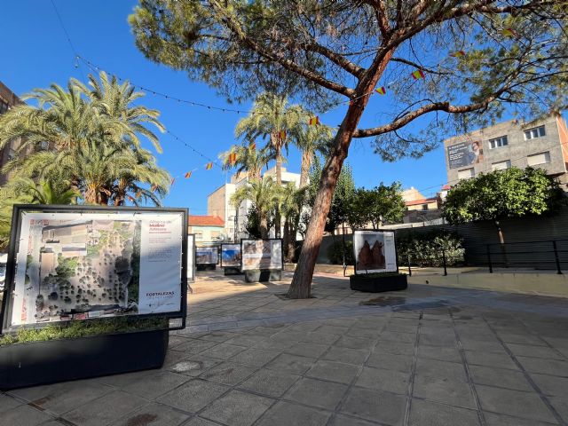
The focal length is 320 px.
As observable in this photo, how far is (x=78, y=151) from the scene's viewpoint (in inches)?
621

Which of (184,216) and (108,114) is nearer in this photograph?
(184,216)

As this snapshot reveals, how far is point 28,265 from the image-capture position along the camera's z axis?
324 cm

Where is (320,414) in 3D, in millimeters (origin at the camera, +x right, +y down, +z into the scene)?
(274, 1494, 2379)

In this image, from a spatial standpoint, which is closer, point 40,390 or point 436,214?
point 40,390

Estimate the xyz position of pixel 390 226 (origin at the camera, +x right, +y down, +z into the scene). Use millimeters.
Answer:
(8536, 1098, 25547)

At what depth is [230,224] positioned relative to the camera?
57656 millimetres

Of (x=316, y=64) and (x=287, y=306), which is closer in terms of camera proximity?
(x=287, y=306)

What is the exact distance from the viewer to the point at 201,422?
230 cm

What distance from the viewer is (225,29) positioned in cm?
746

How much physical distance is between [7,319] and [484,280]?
11.3 m

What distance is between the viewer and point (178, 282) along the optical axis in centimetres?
375

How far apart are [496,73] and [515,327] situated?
720 cm

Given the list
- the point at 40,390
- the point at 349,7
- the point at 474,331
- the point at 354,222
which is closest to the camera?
the point at 40,390

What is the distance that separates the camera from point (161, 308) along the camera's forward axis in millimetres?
3639

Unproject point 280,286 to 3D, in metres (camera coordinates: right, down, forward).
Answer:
(-0.14, 2.63, 11.50)

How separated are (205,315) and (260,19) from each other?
21.1 ft

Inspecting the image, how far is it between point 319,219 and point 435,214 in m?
27.0

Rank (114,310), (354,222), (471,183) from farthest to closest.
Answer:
(354,222) → (471,183) → (114,310)

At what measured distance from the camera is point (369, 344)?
408 centimetres

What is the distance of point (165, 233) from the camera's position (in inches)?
149

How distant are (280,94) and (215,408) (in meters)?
8.45

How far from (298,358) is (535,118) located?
10.2m
